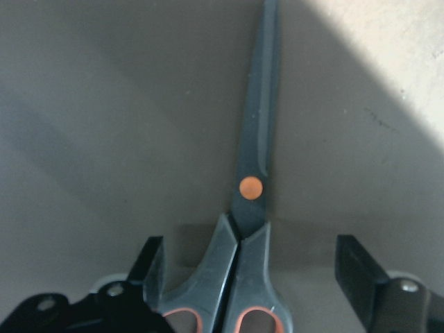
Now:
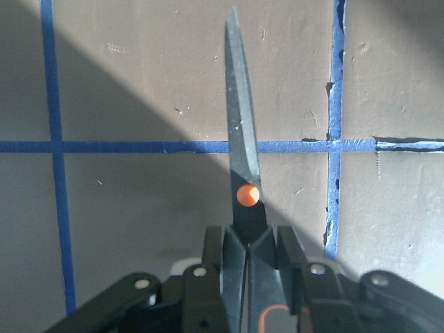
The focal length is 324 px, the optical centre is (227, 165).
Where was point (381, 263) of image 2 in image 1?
out of view
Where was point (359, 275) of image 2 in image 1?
out of view
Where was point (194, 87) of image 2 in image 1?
out of view
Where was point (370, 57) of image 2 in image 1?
out of view
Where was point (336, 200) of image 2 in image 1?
out of view
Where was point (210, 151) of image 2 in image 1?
out of view
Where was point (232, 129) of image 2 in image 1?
moved
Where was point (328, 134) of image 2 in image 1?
out of view
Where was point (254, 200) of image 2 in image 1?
moved
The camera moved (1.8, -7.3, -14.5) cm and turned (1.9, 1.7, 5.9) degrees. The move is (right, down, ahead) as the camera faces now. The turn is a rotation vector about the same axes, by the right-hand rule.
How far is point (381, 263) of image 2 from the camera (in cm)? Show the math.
In image 1: out of view, so can't triangulate
Depth by eye ≈ 29.2 cm
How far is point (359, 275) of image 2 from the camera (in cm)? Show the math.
In image 1: out of view, so can't triangulate
Depth by eye ≈ 29.4 cm
